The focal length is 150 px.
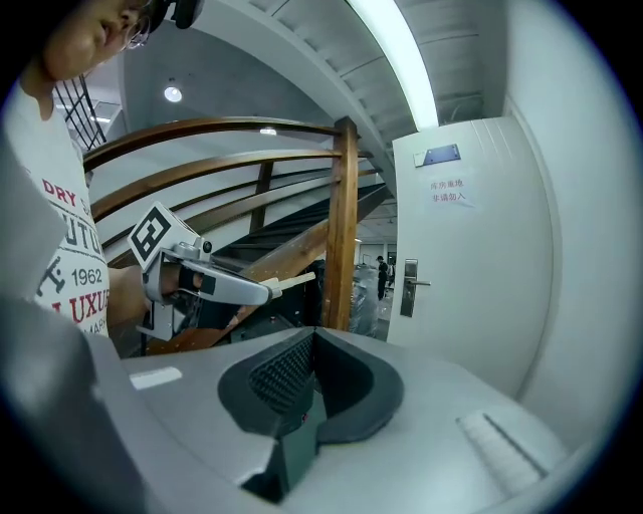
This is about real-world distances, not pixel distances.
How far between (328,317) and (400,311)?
49.7 cm

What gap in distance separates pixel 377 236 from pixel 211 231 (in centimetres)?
363.8

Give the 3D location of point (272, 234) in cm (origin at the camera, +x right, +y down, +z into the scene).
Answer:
(-49.4, -22.0, 151.1)

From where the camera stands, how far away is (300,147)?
2.721m

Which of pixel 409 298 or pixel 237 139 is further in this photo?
pixel 237 139

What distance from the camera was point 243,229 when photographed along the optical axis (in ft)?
6.509

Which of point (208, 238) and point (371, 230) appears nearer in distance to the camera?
point (208, 238)

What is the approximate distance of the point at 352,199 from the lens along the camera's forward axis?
1.093 metres

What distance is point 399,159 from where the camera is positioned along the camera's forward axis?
90.7 cm

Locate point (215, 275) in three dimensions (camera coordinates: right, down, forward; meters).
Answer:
(-0.116, 0.022, 0.147)

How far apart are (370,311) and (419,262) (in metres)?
1.073

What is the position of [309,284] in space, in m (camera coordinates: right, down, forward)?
(-0.118, 0.309, 1.607)

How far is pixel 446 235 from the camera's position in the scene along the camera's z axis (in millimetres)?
709

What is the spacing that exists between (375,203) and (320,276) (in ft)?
3.892

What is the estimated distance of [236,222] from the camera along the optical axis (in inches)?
74.77

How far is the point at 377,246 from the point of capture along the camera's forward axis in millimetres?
3878

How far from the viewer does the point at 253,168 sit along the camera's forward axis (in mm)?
1980

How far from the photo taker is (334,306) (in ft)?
3.395

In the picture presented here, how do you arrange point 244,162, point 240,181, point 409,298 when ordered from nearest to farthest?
point 244,162 < point 409,298 < point 240,181

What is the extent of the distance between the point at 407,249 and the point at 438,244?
186mm

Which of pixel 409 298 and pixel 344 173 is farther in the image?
pixel 344 173

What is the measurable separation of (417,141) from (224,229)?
2215 millimetres

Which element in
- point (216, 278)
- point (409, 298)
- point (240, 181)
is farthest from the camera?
point (240, 181)
